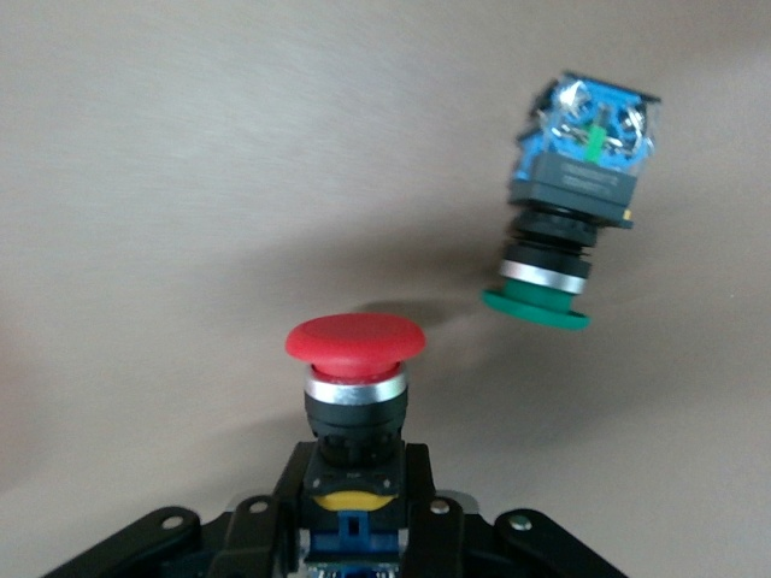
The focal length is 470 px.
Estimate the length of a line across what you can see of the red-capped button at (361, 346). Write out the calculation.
Real span ≈ 4.0 cm
Endpoints: (284, 346), (424, 346)
Apparent span = 424 − 284 = 140 px
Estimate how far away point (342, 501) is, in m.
0.119
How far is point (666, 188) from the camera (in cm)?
17.9
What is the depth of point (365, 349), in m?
0.122
